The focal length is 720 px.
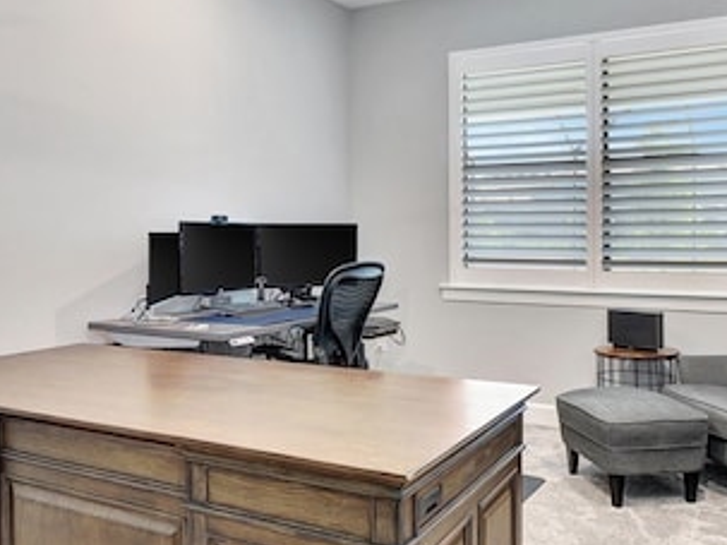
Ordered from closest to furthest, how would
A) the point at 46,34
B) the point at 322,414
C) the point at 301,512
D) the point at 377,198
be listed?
the point at 301,512, the point at 322,414, the point at 46,34, the point at 377,198

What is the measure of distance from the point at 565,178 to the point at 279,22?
2163mm

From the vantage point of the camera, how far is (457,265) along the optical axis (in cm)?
511

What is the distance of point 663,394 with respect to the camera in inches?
146

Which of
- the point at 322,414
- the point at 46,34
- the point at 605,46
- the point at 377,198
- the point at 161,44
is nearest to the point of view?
the point at 322,414

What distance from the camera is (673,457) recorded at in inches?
131

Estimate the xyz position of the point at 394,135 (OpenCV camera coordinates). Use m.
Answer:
(0.23, -1.03, 5.33)

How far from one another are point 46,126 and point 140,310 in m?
1.03

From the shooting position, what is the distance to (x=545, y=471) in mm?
3826

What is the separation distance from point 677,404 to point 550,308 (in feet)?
4.35

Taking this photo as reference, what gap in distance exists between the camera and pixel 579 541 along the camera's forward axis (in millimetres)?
2984

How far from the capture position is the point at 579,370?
15.3 ft

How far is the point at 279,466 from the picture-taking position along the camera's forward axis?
151cm

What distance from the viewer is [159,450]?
1.73m

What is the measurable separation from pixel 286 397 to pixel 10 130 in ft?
6.39

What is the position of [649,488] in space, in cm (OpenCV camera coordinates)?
(141, 107, 361)

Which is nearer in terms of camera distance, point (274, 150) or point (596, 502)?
point (596, 502)

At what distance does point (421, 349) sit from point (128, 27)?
2.91 meters

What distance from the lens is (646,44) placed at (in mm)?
4392

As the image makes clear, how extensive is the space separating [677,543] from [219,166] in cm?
304

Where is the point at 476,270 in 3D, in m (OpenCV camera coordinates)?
(0.79, -0.02, 5.05)

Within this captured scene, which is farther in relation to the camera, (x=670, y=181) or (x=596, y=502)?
(x=670, y=181)

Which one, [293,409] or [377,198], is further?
[377,198]
